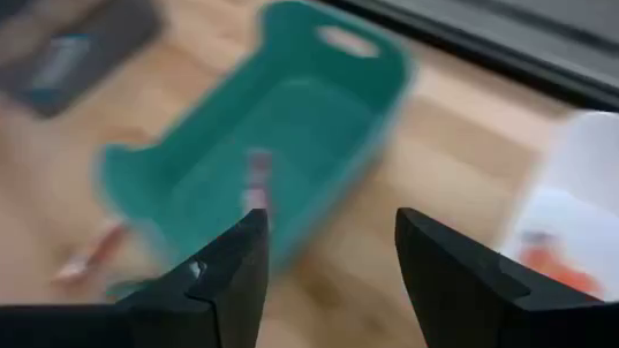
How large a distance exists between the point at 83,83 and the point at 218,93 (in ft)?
0.59

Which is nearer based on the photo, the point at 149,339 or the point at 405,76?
the point at 149,339

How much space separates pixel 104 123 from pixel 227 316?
0.37 m

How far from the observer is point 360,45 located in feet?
0.94

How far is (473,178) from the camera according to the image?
286 millimetres

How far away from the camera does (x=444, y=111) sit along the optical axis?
1.043ft

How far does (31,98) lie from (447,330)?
0.42 metres

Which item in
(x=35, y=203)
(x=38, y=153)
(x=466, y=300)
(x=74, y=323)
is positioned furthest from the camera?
(x=38, y=153)

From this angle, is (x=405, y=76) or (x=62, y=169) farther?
(x=62, y=169)

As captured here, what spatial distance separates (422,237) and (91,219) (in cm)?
31.3

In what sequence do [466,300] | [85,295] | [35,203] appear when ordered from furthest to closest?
1. [35,203]
2. [85,295]
3. [466,300]

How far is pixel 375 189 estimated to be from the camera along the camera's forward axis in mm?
294

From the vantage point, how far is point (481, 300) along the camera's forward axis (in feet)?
0.22

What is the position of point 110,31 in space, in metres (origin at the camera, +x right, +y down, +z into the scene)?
(-0.201, -0.144, 0.373)

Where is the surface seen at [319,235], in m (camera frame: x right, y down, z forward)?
(0.008, 0.046, 0.283)

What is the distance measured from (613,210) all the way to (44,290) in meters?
0.42

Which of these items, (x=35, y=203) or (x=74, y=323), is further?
(x=35, y=203)

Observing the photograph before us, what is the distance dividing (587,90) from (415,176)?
5.85 inches

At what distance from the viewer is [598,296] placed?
23.1cm

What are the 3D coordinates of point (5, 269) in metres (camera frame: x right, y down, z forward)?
(-0.252, 0.079, 0.310)

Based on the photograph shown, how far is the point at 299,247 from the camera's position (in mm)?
263

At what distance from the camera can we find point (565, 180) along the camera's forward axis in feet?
0.85

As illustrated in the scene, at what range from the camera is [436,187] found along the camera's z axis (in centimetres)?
28.8
